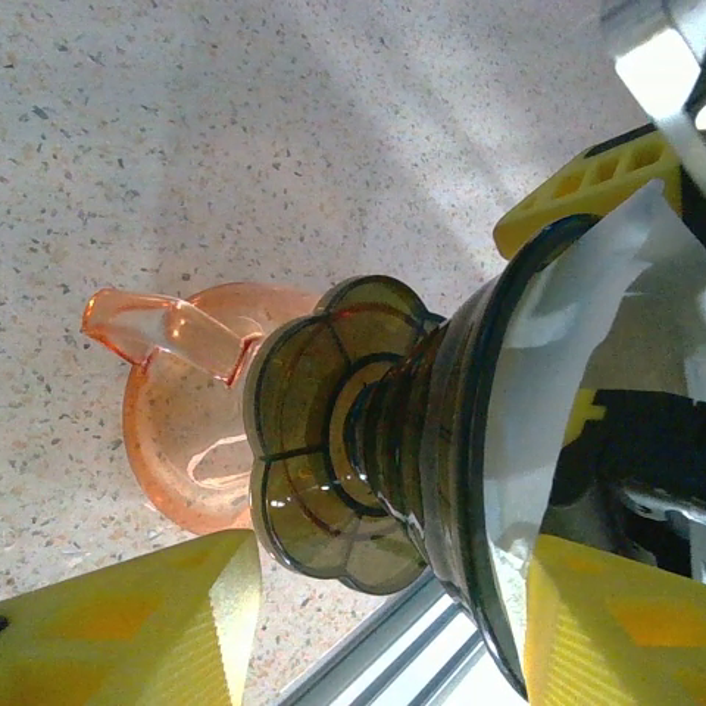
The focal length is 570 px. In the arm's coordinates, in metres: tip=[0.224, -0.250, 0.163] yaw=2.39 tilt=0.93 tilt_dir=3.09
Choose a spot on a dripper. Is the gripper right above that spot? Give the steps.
Dripper: at (390, 427)
Where the gripper would land: (77, 470)
Offset right in the image ≈ 0.028 m
Offset up in the image ≈ 0.020 m
Image right, in the arm's axes = (cos(yaw), sin(yaw)) = (cos(2.39), sin(2.39)) = (-0.731, 0.683)
Image up, in the arm's axes = (-sin(yaw), cos(yaw)) = (-0.683, -0.731)
Move = offset right * image right + offset up * image up = 0.028 * (-0.731, 0.683) + 0.020 * (-0.683, -0.731) = (-0.034, 0.005) m
Goal = tip + move = (0.224, -0.250) + (-0.034, 0.005) = (0.190, -0.245) m
Length of the move = sqrt((-0.034)^2 + 0.005^2) = 0.034 m
Lined up (within 0.02 m)? 0.034 >= 0.02, so no
